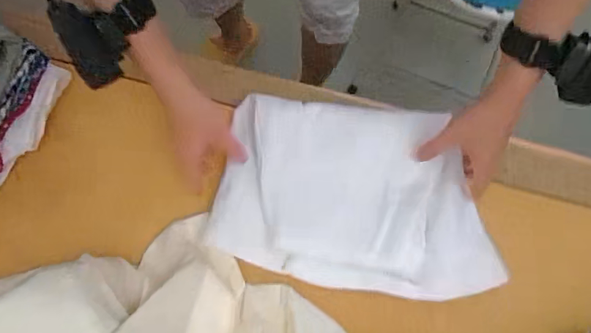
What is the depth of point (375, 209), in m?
0.499
